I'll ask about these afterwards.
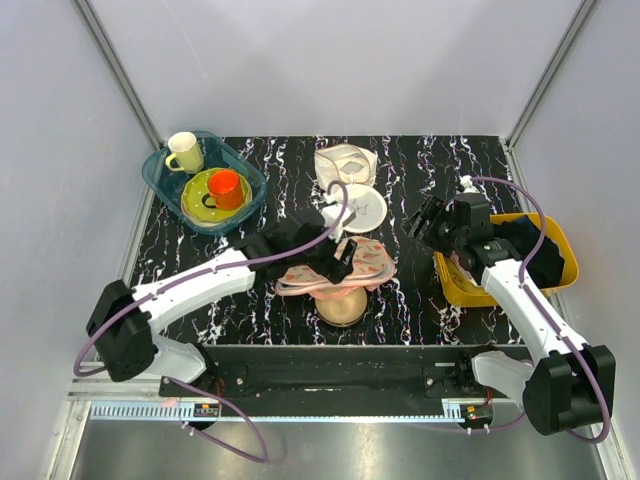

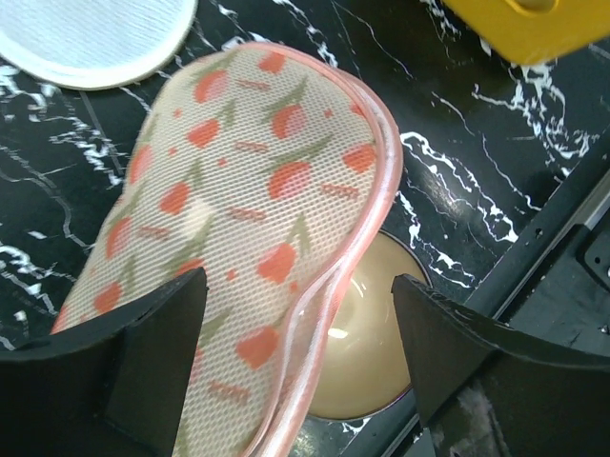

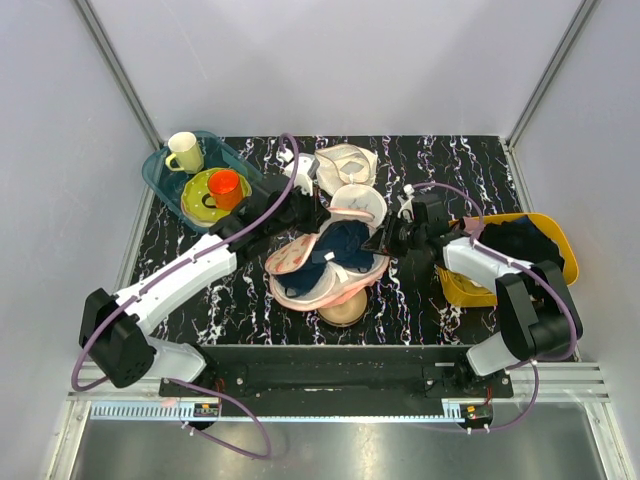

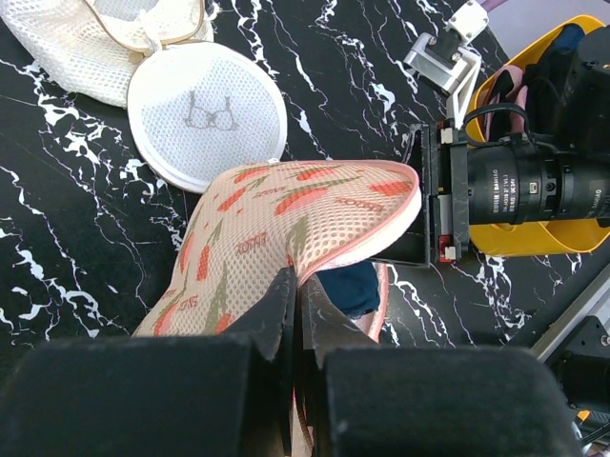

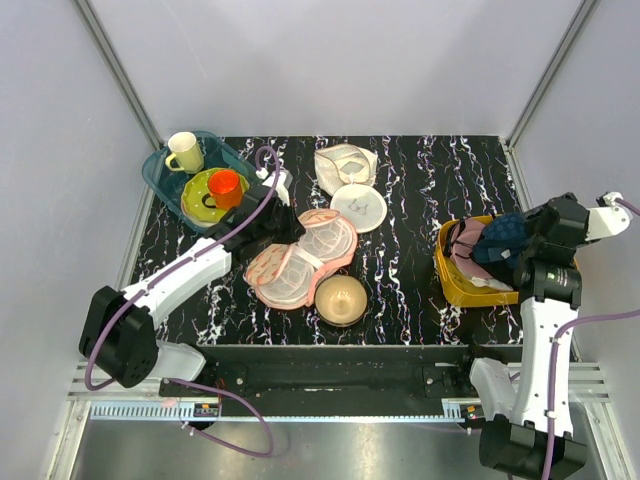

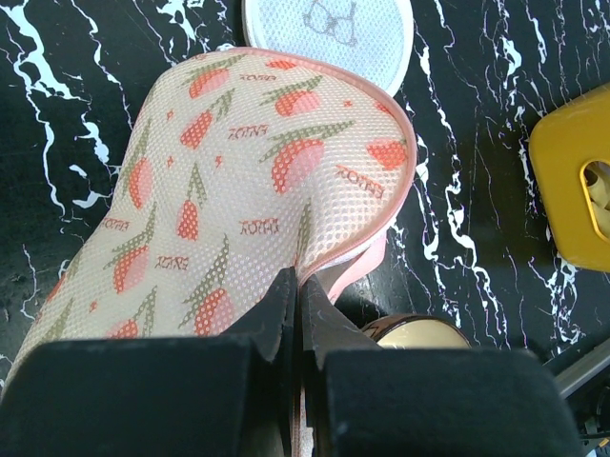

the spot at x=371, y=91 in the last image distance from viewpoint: 197 mm.
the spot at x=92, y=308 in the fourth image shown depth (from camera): 319 mm.
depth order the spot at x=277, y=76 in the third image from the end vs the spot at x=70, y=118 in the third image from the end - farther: The spot at x=277, y=76 in the third image from the end.
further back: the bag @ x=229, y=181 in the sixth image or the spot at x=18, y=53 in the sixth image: The spot at x=18, y=53 in the sixth image.
